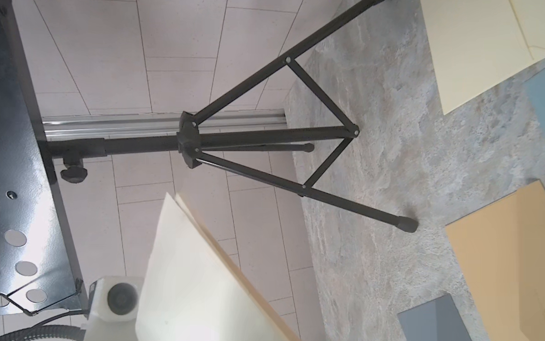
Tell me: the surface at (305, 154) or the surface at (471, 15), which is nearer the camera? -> the surface at (471, 15)
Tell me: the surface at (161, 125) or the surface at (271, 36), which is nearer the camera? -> the surface at (271, 36)
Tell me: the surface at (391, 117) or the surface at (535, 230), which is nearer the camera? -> the surface at (535, 230)
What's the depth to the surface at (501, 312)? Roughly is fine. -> ~0.31 m
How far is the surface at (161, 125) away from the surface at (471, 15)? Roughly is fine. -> ~0.62 m
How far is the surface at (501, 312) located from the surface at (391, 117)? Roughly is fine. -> ~0.27 m
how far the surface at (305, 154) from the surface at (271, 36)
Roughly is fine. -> ~0.25 m
